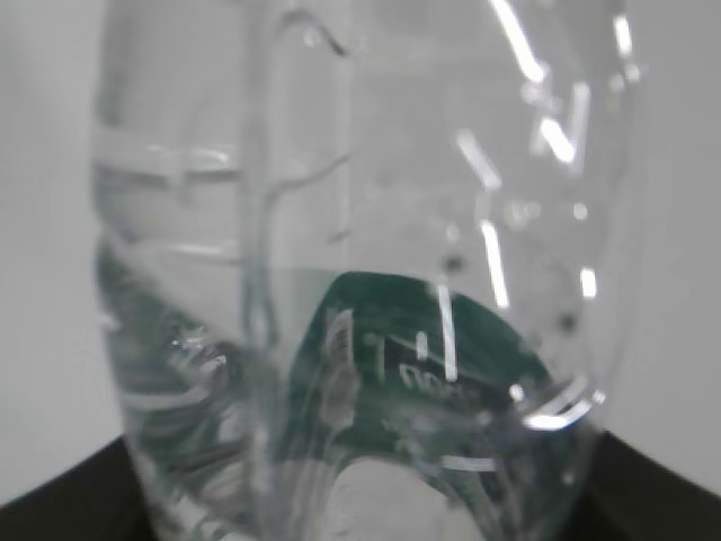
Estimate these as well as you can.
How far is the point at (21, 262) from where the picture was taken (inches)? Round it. 13 inches
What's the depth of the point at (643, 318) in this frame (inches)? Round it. 11 inches
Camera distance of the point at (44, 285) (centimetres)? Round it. 33 centimetres
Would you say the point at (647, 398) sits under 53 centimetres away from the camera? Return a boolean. True
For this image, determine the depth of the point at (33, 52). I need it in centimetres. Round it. 31 centimetres
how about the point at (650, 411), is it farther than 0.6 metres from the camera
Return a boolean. False
